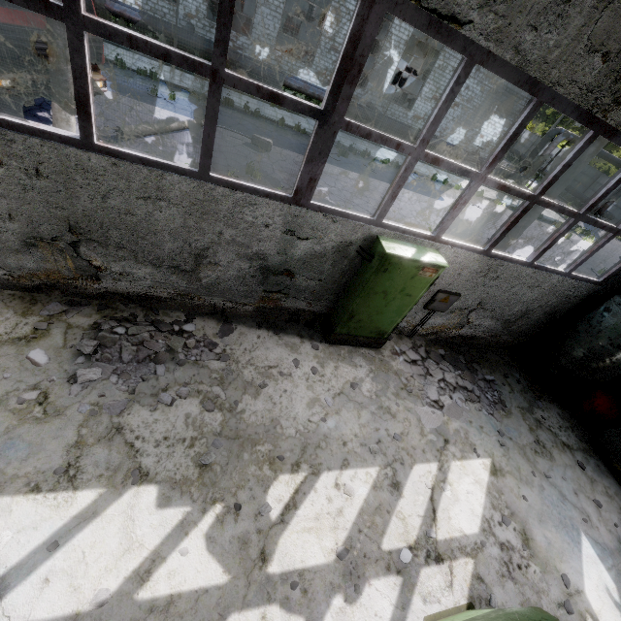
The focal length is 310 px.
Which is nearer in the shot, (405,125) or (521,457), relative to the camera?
(521,457)

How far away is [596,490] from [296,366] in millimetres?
6938

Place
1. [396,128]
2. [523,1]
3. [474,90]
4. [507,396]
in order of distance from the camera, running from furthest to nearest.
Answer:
[474,90] → [396,128] → [507,396] → [523,1]

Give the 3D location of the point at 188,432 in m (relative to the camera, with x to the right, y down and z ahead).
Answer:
(-1.75, 1.75, 4.47)

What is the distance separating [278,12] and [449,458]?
26.9 meters

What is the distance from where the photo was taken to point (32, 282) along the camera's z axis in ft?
16.1

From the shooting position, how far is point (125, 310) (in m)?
5.43

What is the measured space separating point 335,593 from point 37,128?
21.3 ft

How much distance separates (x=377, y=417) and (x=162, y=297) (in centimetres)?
453

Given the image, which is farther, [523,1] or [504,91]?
[504,91]

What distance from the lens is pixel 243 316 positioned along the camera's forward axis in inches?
248

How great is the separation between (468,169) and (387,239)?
5.10 feet

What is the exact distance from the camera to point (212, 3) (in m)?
31.2

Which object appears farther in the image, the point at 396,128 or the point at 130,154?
the point at 396,128

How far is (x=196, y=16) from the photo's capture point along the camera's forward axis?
19734 millimetres

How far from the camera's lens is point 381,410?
597 cm

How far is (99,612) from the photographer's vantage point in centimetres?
306

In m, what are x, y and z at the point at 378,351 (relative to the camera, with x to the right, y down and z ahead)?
(1.56, 0.94, 7.07)

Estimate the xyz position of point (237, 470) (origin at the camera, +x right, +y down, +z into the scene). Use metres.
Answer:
(-1.03, 2.24, 4.36)

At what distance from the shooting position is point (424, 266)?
17.9ft

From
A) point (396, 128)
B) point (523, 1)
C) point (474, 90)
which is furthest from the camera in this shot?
point (474, 90)

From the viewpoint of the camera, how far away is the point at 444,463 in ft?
18.6

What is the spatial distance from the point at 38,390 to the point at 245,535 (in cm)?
333
